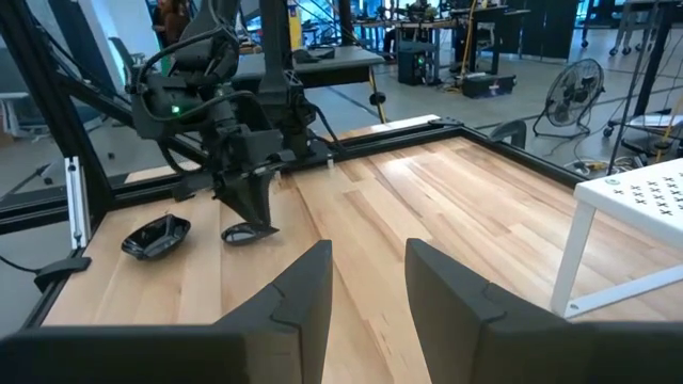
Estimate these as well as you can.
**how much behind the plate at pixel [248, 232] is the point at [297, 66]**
1.7 feet

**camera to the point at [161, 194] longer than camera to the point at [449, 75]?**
no

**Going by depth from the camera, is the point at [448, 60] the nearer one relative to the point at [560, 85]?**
no

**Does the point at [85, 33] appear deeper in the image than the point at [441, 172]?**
yes

